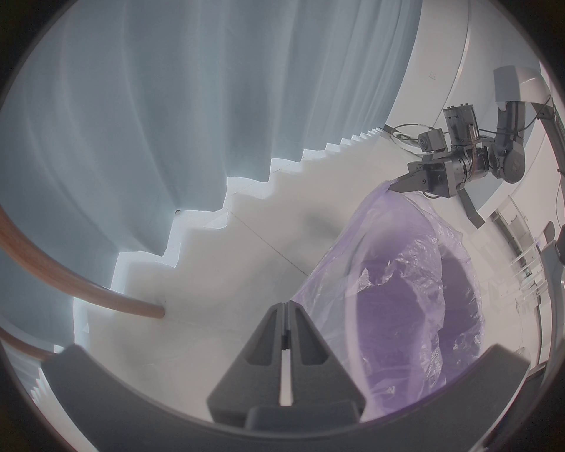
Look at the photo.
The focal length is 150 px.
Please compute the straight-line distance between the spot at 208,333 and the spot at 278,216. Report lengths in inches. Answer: 13.8in
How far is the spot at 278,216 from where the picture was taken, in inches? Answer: 18.1in
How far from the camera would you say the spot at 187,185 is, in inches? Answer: 12.4in
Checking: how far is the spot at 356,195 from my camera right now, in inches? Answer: 22.7in
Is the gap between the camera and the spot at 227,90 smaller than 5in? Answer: No
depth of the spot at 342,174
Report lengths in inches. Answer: 25.9in
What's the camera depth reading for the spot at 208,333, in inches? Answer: 9.7in
